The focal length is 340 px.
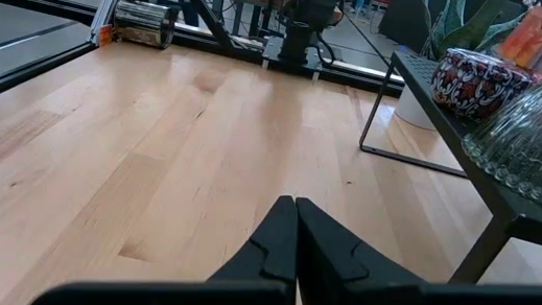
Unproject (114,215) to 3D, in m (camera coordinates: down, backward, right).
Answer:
(0.052, -0.276, -0.129)

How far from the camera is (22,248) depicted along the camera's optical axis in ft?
0.755

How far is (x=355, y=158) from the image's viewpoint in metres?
0.451

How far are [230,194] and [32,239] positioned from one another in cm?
16.2

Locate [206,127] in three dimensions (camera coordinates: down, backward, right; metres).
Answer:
(-0.031, -0.427, -0.082)

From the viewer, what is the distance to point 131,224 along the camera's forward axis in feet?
0.893

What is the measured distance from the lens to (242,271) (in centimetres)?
6.1

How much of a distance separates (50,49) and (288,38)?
1.355ft

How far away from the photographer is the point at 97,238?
252 mm

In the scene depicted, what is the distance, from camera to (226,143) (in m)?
0.407

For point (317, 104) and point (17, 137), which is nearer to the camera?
point (17, 137)

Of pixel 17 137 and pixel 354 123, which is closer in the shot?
pixel 17 137

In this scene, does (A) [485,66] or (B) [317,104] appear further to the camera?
(B) [317,104]

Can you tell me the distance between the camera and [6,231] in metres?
0.238

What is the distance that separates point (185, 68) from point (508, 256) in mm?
522

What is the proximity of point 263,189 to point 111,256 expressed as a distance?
0.156m

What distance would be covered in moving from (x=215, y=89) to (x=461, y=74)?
353mm

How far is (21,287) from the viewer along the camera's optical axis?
208 millimetres

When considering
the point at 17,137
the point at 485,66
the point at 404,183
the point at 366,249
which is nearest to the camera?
the point at 366,249

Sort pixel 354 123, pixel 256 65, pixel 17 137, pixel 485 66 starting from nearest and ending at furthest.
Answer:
pixel 485 66
pixel 17 137
pixel 354 123
pixel 256 65

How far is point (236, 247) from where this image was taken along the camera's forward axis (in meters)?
0.278

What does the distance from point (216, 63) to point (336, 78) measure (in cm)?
24.7

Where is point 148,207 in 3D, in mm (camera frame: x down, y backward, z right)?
(48, -292, -106)
